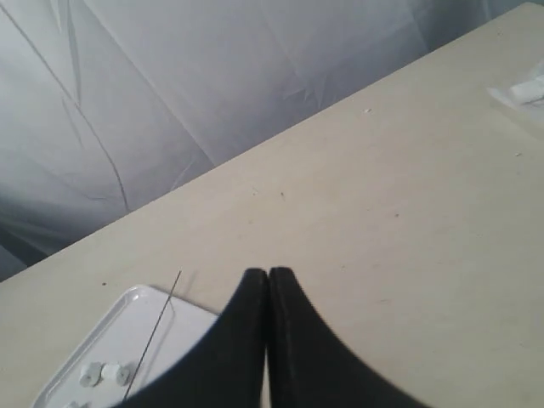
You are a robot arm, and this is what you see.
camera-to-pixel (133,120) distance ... 0.824 m
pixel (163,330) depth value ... 0.487 m
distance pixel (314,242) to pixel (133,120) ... 0.512 m
